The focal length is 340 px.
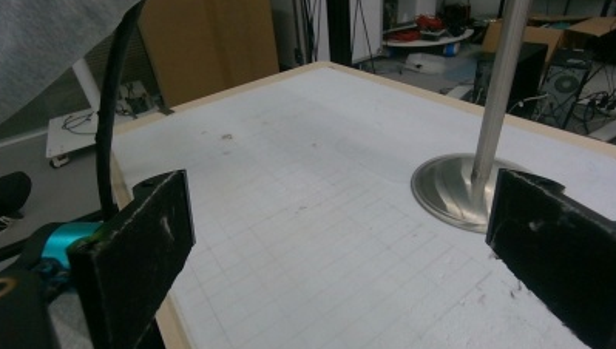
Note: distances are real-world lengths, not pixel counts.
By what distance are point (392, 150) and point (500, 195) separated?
40.0 cm

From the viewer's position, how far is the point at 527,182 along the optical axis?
0.255ft

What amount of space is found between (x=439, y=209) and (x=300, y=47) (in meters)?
2.177

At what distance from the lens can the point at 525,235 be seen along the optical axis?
79 millimetres

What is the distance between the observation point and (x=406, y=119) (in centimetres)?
55.2

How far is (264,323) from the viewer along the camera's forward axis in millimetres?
275

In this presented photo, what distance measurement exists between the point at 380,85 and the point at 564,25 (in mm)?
2455

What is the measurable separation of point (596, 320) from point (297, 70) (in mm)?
834

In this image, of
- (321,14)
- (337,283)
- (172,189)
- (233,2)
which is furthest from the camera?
(233,2)

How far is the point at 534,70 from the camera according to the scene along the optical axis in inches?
65.54

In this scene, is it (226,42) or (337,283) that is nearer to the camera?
(337,283)

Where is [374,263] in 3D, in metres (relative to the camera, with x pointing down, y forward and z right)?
(0.083, 0.315, 0.062)

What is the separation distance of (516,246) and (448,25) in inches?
134.29

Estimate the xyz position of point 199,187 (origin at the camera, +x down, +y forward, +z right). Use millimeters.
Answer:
(18, 451, -146)

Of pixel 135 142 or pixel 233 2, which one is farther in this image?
pixel 233 2

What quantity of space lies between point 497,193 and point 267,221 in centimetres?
31.0

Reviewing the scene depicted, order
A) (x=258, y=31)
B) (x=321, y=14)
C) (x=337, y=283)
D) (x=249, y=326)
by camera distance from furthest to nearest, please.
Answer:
(x=258, y=31) → (x=321, y=14) → (x=337, y=283) → (x=249, y=326)

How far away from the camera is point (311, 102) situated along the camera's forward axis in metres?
0.653

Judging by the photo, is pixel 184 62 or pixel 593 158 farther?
pixel 184 62

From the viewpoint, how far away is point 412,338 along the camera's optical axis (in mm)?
252

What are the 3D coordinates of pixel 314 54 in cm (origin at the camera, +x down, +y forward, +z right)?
(-63.6, 177.6, 3.2)

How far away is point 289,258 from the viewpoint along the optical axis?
0.331 m

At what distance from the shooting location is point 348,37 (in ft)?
5.081
